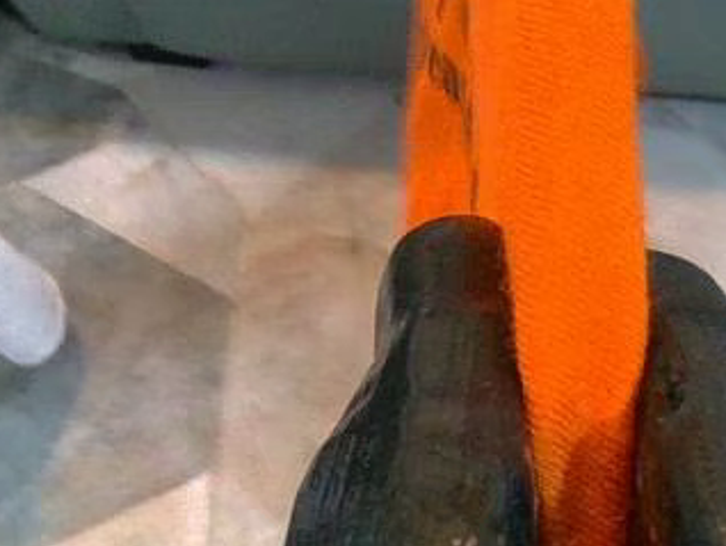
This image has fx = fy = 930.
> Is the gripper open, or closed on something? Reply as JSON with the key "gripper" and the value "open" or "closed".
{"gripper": "closed"}
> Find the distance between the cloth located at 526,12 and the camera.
About 75 millimeters from the camera.
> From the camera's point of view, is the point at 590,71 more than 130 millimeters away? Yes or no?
no
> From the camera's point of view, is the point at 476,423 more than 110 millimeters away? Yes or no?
no
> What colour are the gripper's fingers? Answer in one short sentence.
The gripper's fingers are black.
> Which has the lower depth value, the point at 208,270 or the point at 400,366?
That's the point at 400,366.
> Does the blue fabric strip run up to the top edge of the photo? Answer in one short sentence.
The fabric strip does run up to the top edge, but it is orange, not blue.
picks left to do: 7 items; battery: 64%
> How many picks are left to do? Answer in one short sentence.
There are 7 items left to pick.
